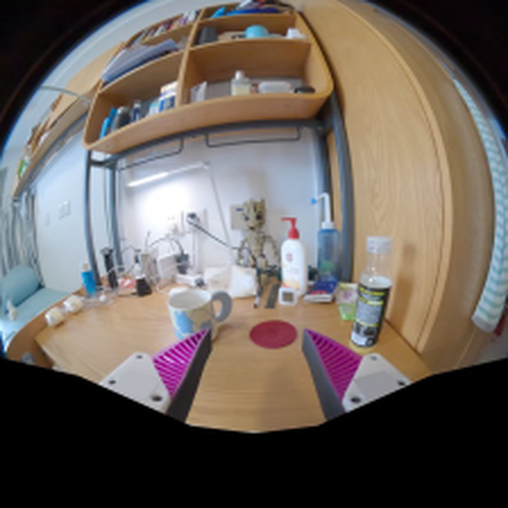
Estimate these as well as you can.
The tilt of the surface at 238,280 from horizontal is 68 deg.
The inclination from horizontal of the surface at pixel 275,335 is 1 deg.
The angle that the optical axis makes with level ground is 13 deg.
